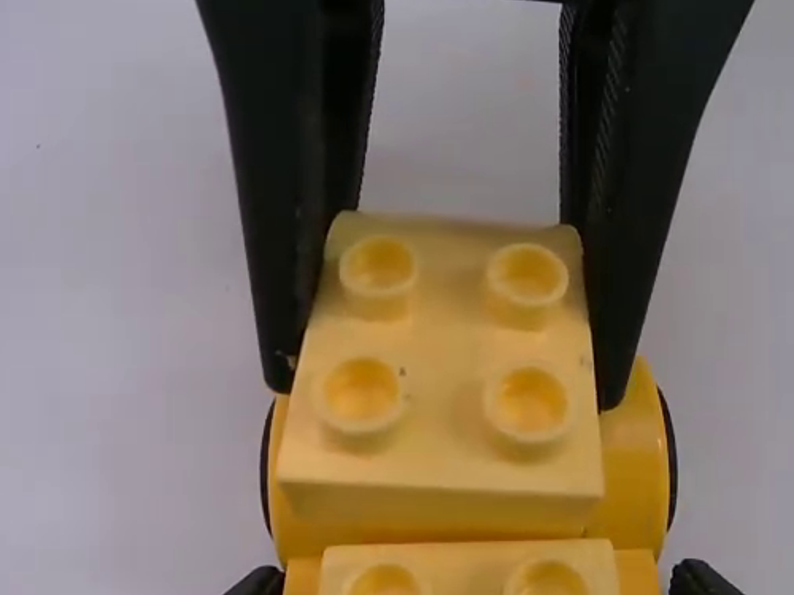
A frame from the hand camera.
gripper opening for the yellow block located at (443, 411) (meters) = 0.033
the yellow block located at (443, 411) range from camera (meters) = 0.067
